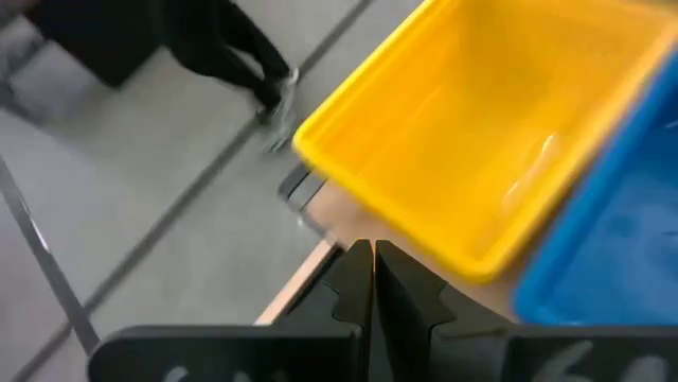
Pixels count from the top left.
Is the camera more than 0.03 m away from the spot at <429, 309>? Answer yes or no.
Yes
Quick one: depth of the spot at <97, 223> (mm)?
I'd estimate 1680 mm.
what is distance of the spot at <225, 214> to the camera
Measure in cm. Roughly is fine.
Somewhere near 148 cm.
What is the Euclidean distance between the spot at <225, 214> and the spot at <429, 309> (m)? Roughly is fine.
About 1.51 m, straight-line.
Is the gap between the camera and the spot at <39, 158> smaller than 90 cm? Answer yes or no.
No
